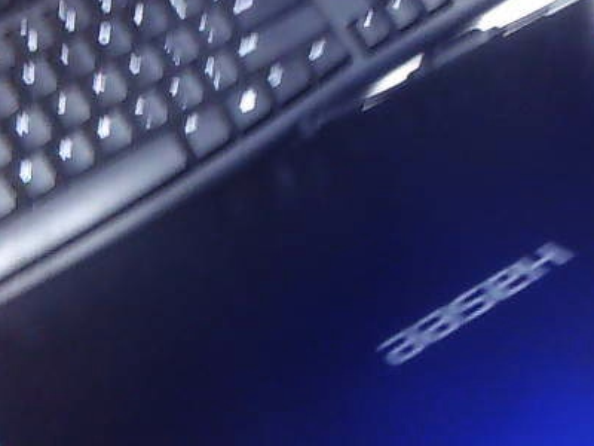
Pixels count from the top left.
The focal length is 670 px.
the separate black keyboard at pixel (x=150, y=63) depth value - 31.2 cm.
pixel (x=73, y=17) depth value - 31.0 cm.
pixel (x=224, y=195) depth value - 29.6 cm.
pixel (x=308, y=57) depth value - 32.5 cm.
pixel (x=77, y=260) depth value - 28.9 cm.
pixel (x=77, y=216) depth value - 29.6 cm.
